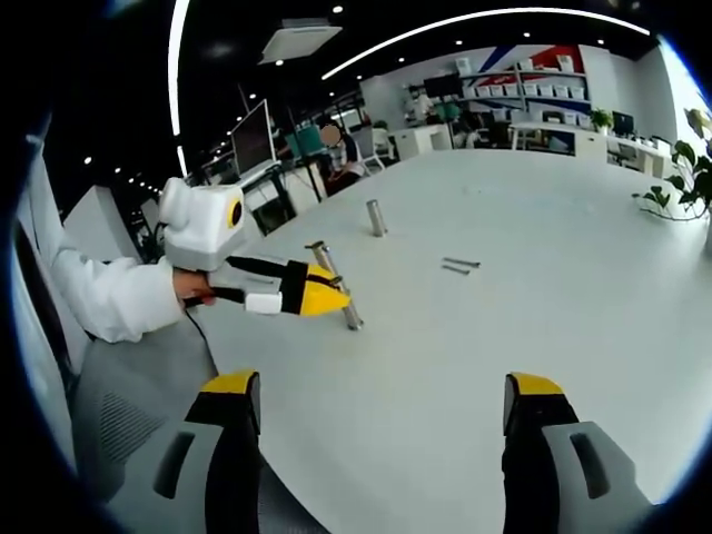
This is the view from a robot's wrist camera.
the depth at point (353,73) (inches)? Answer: 169.2
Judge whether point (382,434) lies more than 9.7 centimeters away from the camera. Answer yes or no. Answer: yes
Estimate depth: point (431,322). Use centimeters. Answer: 23.2
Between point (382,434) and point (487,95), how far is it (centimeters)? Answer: 548.0
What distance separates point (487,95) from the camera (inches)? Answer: 132.4
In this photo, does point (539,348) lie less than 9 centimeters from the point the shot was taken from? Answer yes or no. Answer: no
